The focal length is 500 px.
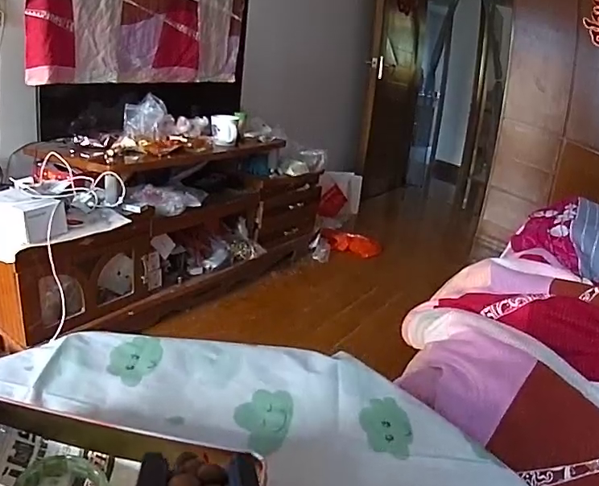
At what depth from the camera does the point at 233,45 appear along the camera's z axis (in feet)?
6.064

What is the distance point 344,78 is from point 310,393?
2734 mm

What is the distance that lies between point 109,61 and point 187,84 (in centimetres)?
37.2

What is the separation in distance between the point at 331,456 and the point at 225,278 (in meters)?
1.484

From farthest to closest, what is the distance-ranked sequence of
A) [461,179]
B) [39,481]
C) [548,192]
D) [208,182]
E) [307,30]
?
[461,179] > [548,192] > [307,30] > [208,182] > [39,481]

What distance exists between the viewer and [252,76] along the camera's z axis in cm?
217.8

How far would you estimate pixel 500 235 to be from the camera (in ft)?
9.682

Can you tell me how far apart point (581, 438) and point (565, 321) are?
0.302 m

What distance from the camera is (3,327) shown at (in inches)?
46.37

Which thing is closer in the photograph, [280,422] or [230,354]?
[280,422]

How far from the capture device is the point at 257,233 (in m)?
1.884

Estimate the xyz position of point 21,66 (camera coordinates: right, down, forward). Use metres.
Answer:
(-0.813, -0.595, 1.296)

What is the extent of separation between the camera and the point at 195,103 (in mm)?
1784

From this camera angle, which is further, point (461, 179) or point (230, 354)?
point (461, 179)

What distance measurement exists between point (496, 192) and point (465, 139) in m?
1.821

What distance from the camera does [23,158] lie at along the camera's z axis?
138.8 cm

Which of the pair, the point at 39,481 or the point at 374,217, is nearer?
the point at 39,481

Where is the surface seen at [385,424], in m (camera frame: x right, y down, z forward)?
(0.070, 0.136, 0.361)

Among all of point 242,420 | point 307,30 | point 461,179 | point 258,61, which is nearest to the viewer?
point 242,420

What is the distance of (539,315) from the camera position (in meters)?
0.747

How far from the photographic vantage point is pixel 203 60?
1.735 m

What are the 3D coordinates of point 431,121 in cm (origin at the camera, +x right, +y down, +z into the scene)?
(121.7, -112.7, 430.5)

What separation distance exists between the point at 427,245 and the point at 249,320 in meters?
1.505
